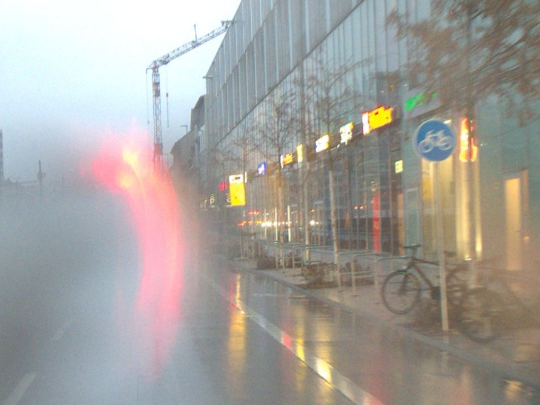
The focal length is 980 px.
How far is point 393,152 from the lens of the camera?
14275mm

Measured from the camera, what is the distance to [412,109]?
14206mm

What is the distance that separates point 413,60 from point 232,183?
27081 millimetres

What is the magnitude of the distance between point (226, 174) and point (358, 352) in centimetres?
2882

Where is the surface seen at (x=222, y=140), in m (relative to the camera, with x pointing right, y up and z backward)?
(-2.08, 2.57, -42.53)

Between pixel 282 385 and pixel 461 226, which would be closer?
pixel 461 226

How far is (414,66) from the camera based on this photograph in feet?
46.5

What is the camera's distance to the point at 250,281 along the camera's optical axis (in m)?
42.6

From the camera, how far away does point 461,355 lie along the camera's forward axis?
14.0 m

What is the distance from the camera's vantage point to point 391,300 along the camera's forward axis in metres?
14.1

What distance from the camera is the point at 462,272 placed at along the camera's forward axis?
1412 cm

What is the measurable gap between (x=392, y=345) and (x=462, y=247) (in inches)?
64.7

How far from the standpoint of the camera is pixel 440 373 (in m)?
14.0

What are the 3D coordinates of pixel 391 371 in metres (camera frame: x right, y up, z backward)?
(1.72, -2.29, -14.04)

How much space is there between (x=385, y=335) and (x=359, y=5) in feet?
14.8

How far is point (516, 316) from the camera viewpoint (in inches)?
564

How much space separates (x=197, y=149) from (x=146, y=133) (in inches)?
89.7

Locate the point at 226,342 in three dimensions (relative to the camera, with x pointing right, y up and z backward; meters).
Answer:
(-1.89, -5.81, -42.33)

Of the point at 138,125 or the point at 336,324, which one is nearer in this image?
the point at 336,324

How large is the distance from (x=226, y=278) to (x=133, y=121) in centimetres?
763
